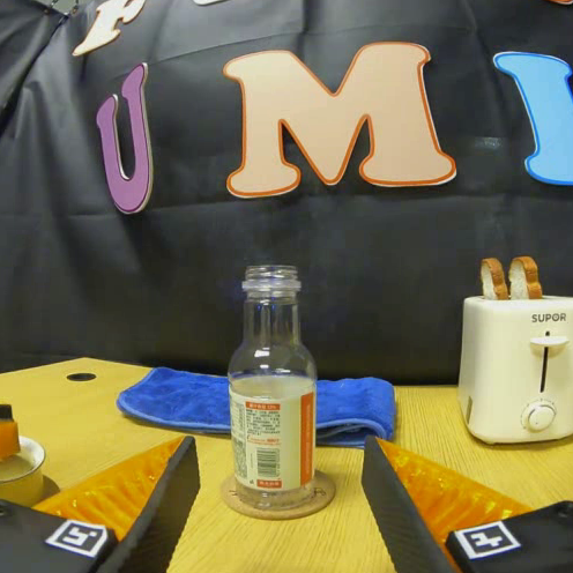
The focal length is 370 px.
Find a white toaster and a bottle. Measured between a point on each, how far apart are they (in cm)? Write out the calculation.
White toaster: pixel (528, 335), depth ≈ 28.5 cm
Bottle: pixel (272, 366), depth ≈ 23.1 cm
Offset in the image plane ≈ 23.0 cm
Depth offset = 28.5 - 23.1 = 5.4 cm
Distance = sqrt(offset in the image plane^2 + depth offset^2) = sqrt(23.0^2 + 5.4^2) = 23.6 cm
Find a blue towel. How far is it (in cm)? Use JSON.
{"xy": [179, 399], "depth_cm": 43.2}
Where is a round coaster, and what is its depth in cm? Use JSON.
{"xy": [322, 482], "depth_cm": 27.7}
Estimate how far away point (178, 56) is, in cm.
61.9
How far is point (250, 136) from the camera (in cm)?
57.8
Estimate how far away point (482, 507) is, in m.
0.082
